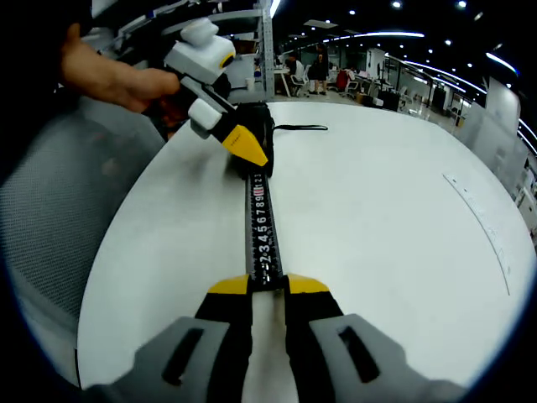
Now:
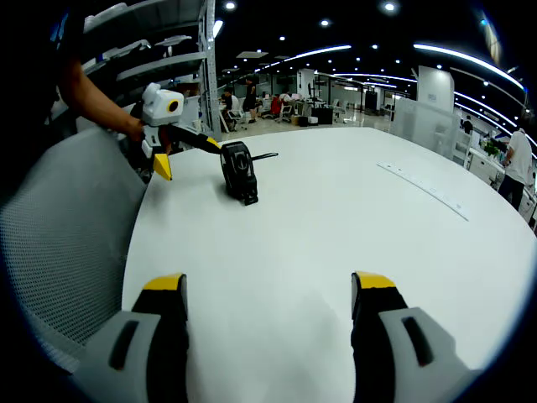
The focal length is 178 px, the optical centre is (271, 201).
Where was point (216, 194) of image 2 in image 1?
[226, 165]
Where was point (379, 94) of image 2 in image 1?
[448, 94]
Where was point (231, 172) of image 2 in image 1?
hidden
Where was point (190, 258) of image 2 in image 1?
[160, 245]
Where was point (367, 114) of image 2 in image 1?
[433, 111]
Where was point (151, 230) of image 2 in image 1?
[143, 198]
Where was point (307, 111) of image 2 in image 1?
[373, 91]
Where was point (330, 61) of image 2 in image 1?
[401, 46]
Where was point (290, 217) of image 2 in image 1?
[302, 224]
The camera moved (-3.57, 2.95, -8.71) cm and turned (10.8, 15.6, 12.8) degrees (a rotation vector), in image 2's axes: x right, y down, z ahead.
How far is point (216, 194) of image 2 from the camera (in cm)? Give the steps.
Match in image 1: (226, 165)
Lens distortion: small
Without the rotation = (226, 165) rotated by (-10.8, -15.6, -12.8) degrees = (167, 214)
Disparity in x = 167 − 216 = -49 px
Pixels from centre = 167 − 271 = -104 px
Depth = (focal length × move right − pixels from centre × move ahead) ÷ disparity = (178 × (-3.57) − (-104) × (-8.71)) ÷ (-49) = (-635.46 − 905.84) ÷ (-49) = -1541.3 ÷ (-49) = 31.5 cm
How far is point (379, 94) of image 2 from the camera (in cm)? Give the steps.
Match in image 1: (448, 94)
Lens distortion: too large to triangulate
Depth ≈ 460.6 cm
